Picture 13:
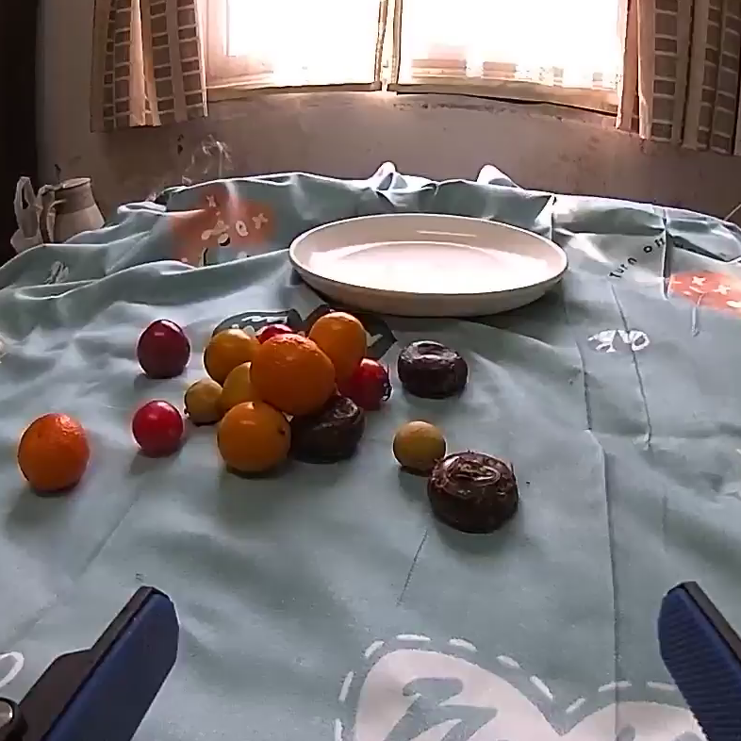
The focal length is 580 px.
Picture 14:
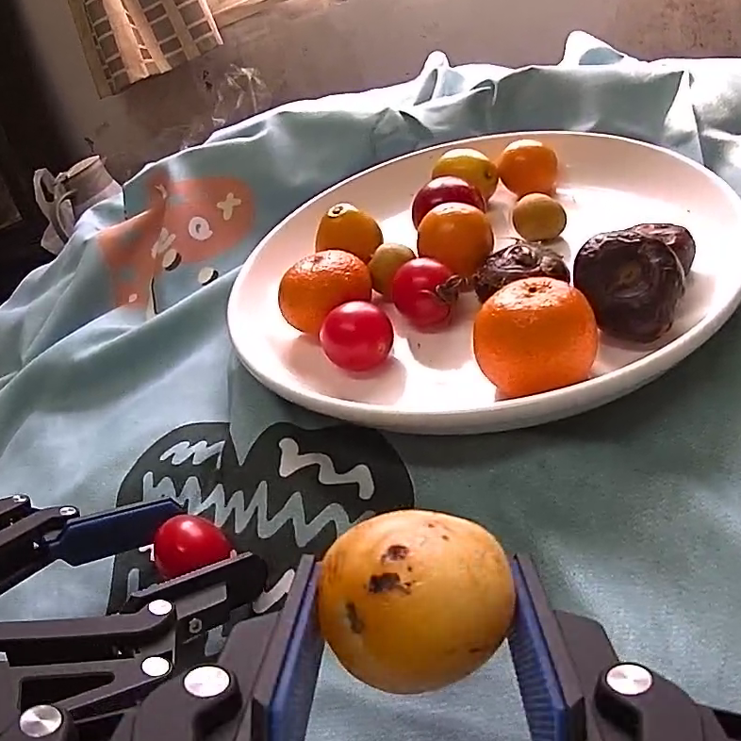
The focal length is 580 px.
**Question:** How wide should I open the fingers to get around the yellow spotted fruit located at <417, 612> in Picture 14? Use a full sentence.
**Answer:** The yellow spotted fruit located at <417, 612> in Picture 14 is roughly 3.8 centimeters across.

